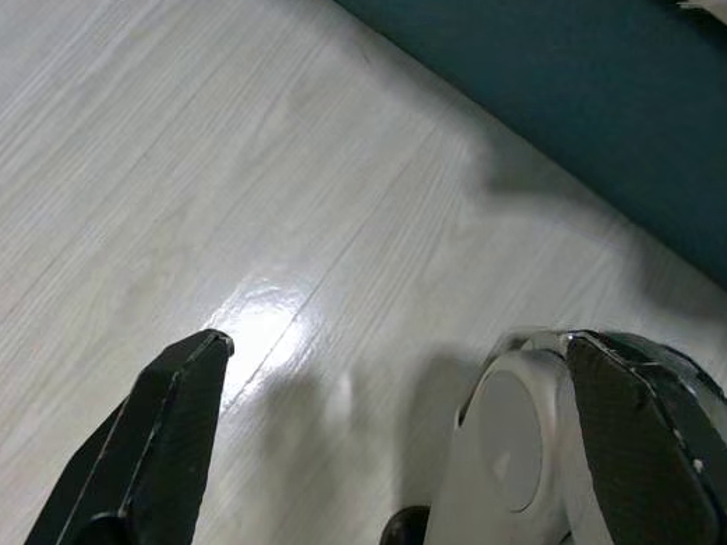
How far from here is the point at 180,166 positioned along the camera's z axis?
0.527 m

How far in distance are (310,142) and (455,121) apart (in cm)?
14.8

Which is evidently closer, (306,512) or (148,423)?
(148,423)

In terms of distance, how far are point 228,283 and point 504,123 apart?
31.7 centimetres

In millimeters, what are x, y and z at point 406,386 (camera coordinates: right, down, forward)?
(39, 104, 510)

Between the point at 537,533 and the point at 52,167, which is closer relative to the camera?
the point at 537,533

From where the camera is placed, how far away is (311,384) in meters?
0.500

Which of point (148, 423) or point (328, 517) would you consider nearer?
point (148, 423)

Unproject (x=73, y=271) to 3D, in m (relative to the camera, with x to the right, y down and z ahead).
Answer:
(-0.256, -0.001, 0.491)

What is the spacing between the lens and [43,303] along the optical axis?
1.580 ft

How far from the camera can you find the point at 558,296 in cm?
54.8

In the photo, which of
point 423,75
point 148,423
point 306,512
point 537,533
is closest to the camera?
point 148,423

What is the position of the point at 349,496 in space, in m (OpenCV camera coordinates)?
(-0.012, 0.195, 0.483)

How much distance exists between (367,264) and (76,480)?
466 millimetres

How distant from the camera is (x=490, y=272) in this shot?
544mm

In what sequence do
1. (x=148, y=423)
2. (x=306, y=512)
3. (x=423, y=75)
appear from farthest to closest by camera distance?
1. (x=423, y=75)
2. (x=306, y=512)
3. (x=148, y=423)

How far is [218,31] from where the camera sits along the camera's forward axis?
1.847 feet

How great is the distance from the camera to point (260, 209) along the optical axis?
52.8 centimetres

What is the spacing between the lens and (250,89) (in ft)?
1.813

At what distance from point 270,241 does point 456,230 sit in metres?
0.179

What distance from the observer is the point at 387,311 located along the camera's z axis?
52.3cm

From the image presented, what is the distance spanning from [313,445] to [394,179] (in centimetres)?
26.0

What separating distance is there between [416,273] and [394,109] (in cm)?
16.8
